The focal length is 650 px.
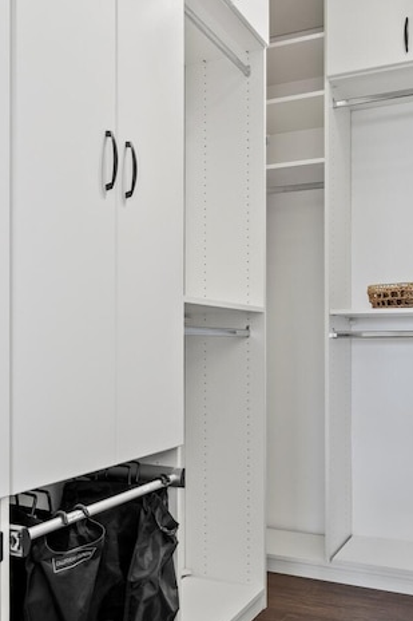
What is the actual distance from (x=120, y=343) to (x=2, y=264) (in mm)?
444

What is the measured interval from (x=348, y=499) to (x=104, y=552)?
1662 millimetres

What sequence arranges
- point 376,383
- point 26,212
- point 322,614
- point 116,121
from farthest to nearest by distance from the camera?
point 376,383 > point 322,614 > point 116,121 > point 26,212

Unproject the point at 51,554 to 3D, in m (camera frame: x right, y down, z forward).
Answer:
(-0.34, 0.54, 1.45)

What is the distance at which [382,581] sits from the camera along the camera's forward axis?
269 centimetres

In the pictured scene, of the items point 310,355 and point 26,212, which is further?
point 310,355

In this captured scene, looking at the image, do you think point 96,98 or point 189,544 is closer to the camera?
point 96,98

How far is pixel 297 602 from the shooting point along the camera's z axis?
2598 mm

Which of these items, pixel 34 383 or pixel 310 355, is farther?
pixel 310 355

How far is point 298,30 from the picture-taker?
342 centimetres

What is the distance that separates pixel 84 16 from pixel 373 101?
1756 mm

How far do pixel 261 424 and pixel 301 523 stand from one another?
99cm

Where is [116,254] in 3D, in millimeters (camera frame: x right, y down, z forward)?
(-224, -138, 1707)

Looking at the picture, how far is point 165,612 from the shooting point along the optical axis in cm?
176

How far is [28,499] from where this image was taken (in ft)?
6.64

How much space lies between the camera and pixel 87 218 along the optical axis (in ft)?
5.26

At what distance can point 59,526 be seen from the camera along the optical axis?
4.85 ft

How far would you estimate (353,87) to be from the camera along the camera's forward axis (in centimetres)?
298

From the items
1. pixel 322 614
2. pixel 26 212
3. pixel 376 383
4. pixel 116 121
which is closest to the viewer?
pixel 26 212

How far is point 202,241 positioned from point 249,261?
25cm

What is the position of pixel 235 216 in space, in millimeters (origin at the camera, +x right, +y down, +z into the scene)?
(124, -371, 2631)

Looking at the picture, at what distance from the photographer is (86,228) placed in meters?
1.60

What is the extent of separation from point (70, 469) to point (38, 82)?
851 mm
